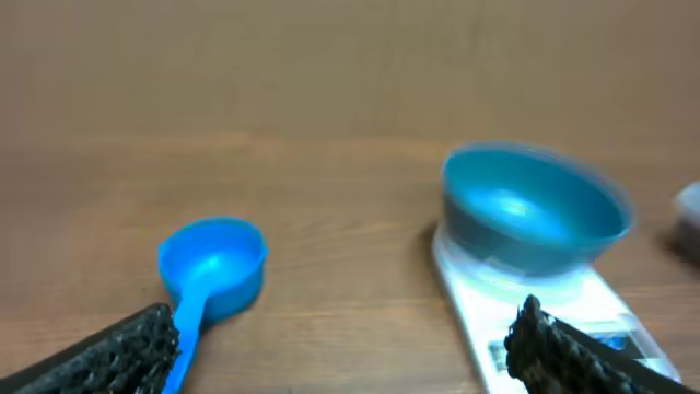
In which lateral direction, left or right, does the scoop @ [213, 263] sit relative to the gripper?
left
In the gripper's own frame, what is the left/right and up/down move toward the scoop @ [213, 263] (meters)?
left 0.135, down 0.138
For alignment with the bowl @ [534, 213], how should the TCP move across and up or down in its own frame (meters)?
right 0.208, down 0.121
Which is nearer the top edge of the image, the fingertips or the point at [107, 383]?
the fingertips
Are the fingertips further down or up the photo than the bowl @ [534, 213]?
down
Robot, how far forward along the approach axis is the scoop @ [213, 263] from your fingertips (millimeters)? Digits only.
212
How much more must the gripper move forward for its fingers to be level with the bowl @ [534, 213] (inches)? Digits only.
11.2
